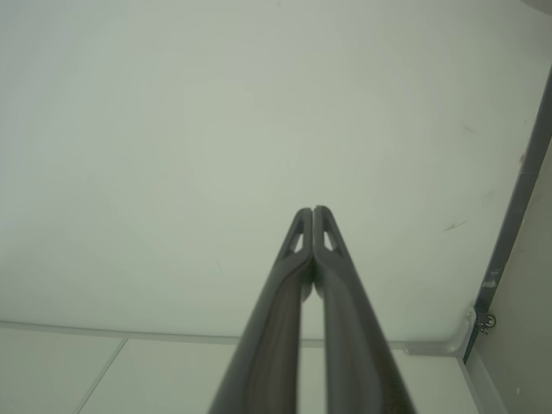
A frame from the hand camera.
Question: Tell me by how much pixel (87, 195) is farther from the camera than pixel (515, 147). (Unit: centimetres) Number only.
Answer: 19.6

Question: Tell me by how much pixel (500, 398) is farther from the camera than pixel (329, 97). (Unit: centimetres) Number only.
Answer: 12.5

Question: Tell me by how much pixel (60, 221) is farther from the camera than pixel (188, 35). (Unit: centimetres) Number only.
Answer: 27.0

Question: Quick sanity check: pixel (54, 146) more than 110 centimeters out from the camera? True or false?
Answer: false

